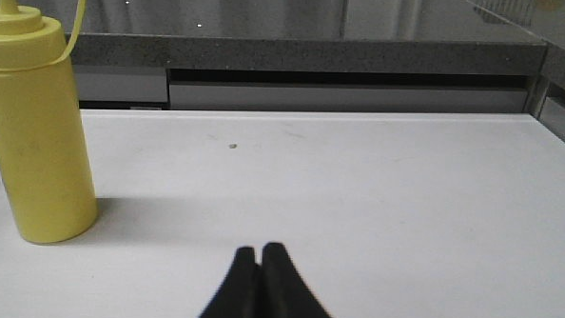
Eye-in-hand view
- Should the hand be moved left or right to match up with the yellow bottle?
= left
- how far till the fingertips are even with the yellow bottle
(in inches)
= 7.8
- Up-down offset from the TCP line to the yellow bottle, per the wrist camera (inches)? Count up as positive.
= 1.0
